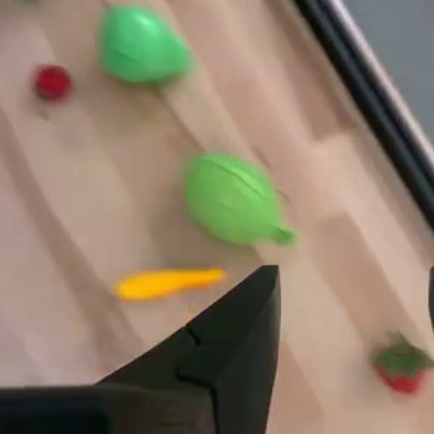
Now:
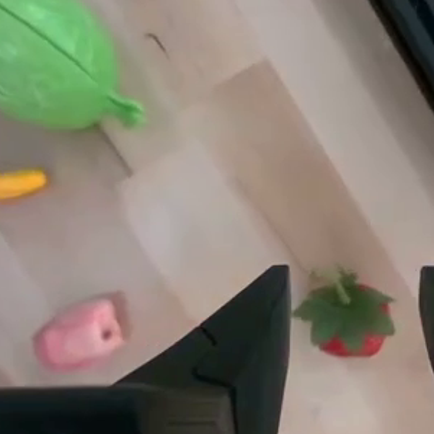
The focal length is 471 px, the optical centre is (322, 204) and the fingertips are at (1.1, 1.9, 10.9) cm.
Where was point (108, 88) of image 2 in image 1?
[275, 220]
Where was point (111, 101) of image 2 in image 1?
[276, 227]
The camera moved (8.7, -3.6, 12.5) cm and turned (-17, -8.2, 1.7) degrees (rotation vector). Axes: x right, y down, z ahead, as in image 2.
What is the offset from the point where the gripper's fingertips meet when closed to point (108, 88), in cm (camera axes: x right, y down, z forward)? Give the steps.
In image 1: (275, 220)
Lens distortion: small
Corrected for the turn = (275, 220) rotated by (17, 8.2, -1.7) degrees = (341, 78)
Shift in x = 341 - 108 = 233 px
Pixels from centre = 341 - 322 = 19 px
Depth = (focal length * move right - pixels from centre * move ahead) / shift = (471 * 8.7 - 19 * 12.5) / 233 = (4097.7 - 237.5) / 233 = 3860.2 / 233 = 16.6 cm
Right of the camera = (x - centre x) * depth / focal length = (108 - 322) * 16.6 / 471 = -7.5 cm
Down from the camera = (y - centre y) * depth / focal length = (88 - 204) * 16.6 / 471 = -4.1 cm
Offset = (right, down, depth) - fingertips = (-7.5, -4.1, 16.6) - (1.1, 1.9, 10.9) = (-8.6, -6.0, 5.7) cm
Would closing now pinch that exact spot? no
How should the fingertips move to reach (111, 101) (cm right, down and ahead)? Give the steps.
In image 1: (276, 227)
Lens distortion: small
Corrected for the turn = (276, 227) rotated by (17, 8.2, -1.7) degrees = (342, 85)
Shift in x = 342 - 111 = 231 px
Pixels from centre = 342 - 322 = 20 px
Depth = (focal length * move right - pixels from centre * move ahead) / shift = (471 * 8.7 - 20 * 12.5) / 231 = (4097.7 - 250) / 231 = 3847.7 / 231 = 16.7 cm
Right of the camera = (x - centre x) * depth / focal length = (111 - 322) * 16.7 / 471 = -7.5 cm
Down from the camera = (y - centre y) * depth / focal length = (101 - 204) * 16.7 / 471 = -3.7 cm
Offset = (right, down, depth) - fingertips = (-7.5, -3.7, 16.7) - (1.1, 1.9, 10.9) = (-8.6, -5.6, 5.8) cm
Would closing now pinch that exact spot? no
